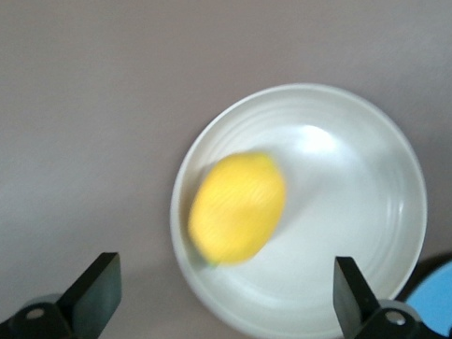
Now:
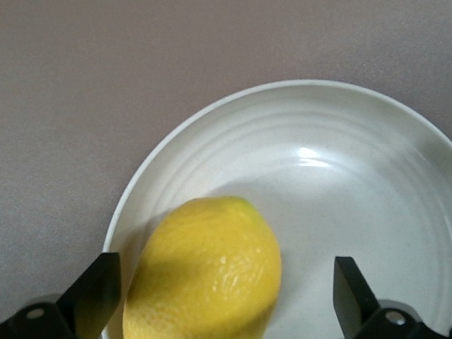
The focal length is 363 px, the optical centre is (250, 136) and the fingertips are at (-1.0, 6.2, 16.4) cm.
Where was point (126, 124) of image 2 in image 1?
[190, 105]
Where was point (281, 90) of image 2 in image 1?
[293, 91]
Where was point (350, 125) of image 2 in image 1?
[337, 116]
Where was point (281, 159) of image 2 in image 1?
[291, 133]
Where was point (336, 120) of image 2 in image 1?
[328, 112]
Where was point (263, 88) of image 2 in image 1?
[281, 88]
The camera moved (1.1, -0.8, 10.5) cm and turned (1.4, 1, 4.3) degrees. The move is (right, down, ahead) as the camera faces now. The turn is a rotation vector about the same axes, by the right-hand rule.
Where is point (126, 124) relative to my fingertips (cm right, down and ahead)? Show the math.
Same point in image 1: (190, 105)
Lens distortion: small
With the camera's turn undone = (190, 105) rotated by (-1.4, -1, -4.3) degrees = (182, 119)
Shift in x = 182 − 126 = 56 px
Pixels from centre = 182 − 250 = -68 px
Depth = (focal length × move right − pixels from centre × move ahead) / shift = (363 × 1.1 − (-68) × 10.5) / 56 = (399.3 − (-714)) / 56 = 1113.3 / 56 = 19.9 cm
Right of the camera = (x − centre x) × depth / focal length = (126 − 250) × 19.9 / 363 = -6.8 cm
Down from the camera = (y − centre y) × depth / focal length = (124 − 136) × 19.9 / 363 = -0.7 cm
From the fingertips = (right, down, depth) − fingertips = (-6.8, -0.7, 19.9) − (-1.0, 6.2, 16.4) = (-5.8, -6.9, 3.5) cm
Would the fingertips close on that exact spot? no
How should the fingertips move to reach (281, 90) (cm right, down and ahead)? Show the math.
Same point in image 1: (293, 91)
Lens distortion: small
With the camera's turn undone = (293, 91) rotated by (-1.4, -1, -4.3) degrees = (283, 97)
Shift in y = 97 − 90 = 7 px, too small to triangulate
Depth ≈ 18.0 cm
Right of the camera = (x − centre x) × depth / focal length = (281 − 250) × 18.0 / 363 = 1.5 cm
Down from the camera = (y − centre y) × depth / focal length = (90 − 136) × 18.0 / 363 = -2.3 cm
From the fingertips = (right, down, depth) − fingertips = (1.5, -2.3, 18.0) − (-1.0, 6.2, 16.4) = (2.5, -8.5, 1.6) cm
Would the fingertips close on that exact spot? no
